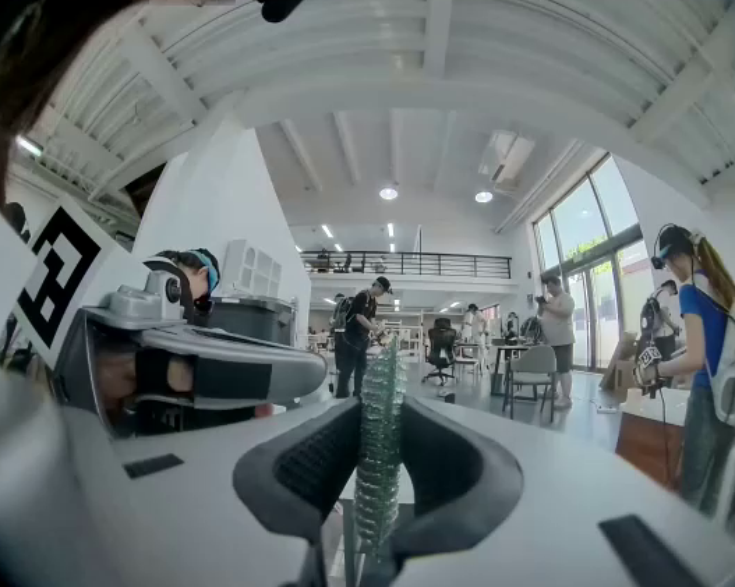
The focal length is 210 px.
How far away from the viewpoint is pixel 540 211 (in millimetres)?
4414

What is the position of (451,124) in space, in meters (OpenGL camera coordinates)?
(1.801, 3.815, -3.766)

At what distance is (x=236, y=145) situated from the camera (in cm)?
210.1

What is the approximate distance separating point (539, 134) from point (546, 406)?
5353 mm

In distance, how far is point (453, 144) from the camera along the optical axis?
4344 millimetres

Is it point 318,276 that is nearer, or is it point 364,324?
point 364,324

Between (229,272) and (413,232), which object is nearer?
(229,272)

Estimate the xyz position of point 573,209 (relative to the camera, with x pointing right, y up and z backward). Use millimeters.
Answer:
(4761, 2006, -3420)

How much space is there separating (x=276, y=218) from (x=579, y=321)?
650.9 cm

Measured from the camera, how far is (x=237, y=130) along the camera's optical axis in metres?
1.19

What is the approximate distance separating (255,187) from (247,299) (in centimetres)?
236.3

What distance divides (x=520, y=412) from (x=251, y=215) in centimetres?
416.9

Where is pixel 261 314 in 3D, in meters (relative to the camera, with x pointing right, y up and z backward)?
(-0.656, -0.127, -1.238)

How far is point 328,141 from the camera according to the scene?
16.136 feet

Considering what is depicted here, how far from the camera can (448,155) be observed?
4.72 meters

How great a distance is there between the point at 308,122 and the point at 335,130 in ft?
2.27

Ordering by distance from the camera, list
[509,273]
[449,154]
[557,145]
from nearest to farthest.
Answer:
[557,145] → [449,154] → [509,273]

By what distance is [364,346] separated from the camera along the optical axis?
2.38m

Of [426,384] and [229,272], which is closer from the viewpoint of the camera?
[229,272]

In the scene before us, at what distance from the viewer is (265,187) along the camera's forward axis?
2.94 meters

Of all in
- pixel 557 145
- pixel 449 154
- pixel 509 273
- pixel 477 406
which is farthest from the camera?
pixel 509 273

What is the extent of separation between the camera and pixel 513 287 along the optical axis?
5648 mm

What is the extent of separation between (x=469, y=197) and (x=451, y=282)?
9.640 ft
